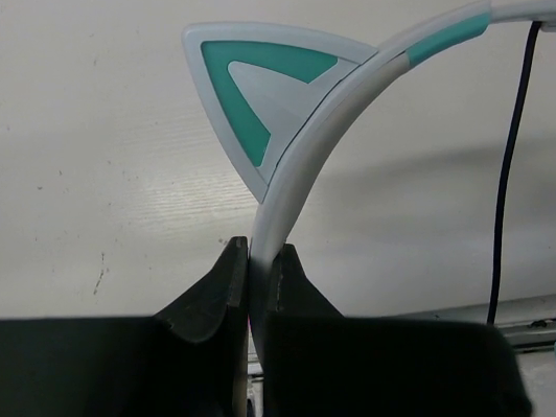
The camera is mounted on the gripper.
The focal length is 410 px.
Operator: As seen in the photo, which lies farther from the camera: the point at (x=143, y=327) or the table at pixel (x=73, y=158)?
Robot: The table at pixel (x=73, y=158).
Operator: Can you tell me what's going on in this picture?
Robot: A dark gripper is holding a curved white and teal band with a cat-ear shape on it, above a pale surface.
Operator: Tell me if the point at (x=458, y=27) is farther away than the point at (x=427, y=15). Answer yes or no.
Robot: No.
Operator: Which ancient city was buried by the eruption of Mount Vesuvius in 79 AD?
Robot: Pompeii was buried by the eruption, along with nearby towns such as Herculaneum.
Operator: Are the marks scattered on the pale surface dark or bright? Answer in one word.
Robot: Dark
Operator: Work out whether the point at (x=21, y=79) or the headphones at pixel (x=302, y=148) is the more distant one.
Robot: The point at (x=21, y=79).
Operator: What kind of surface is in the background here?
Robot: It is a flat, whitish tabletop-like surface with some small dark marks.
